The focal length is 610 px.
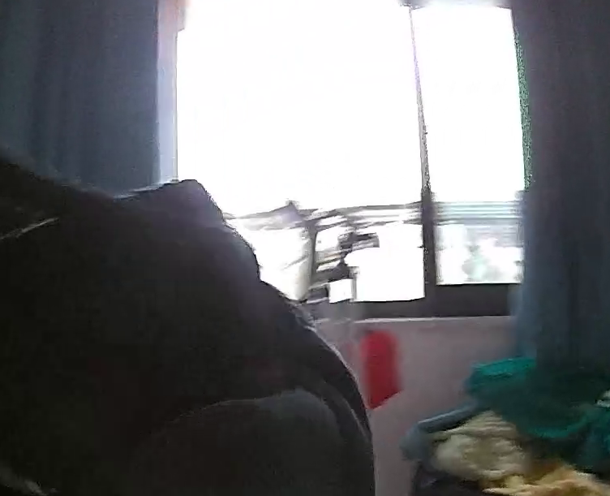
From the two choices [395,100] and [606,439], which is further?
[395,100]

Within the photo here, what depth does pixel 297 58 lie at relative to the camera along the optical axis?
2.15 metres

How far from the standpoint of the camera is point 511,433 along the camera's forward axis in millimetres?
1466

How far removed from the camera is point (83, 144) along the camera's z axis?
81.91 inches

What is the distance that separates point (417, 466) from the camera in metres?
1.48

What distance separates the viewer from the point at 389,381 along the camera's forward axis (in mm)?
1480

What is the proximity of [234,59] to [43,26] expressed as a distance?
78.4 cm

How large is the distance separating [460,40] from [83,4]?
55.42 inches

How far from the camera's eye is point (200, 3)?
225.0 centimetres

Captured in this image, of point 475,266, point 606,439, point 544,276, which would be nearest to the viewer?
point 606,439

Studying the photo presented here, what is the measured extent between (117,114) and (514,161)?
4.404ft

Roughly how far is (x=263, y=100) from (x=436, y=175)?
2.196ft

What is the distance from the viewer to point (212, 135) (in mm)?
2179

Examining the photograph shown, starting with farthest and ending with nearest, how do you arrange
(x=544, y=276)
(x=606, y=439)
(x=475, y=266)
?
(x=475, y=266), (x=544, y=276), (x=606, y=439)

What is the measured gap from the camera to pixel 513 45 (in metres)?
1.74

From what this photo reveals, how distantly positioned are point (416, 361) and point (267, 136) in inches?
36.76

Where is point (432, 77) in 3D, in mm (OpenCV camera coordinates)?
(443, -603, 2047)

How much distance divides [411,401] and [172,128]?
126.2cm

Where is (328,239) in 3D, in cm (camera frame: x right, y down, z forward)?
(4.8, -1.7, 126.0)

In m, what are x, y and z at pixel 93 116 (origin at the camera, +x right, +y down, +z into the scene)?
(-0.755, -0.493, 2.088)

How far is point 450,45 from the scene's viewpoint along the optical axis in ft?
6.69

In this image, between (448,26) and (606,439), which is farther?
(448,26)
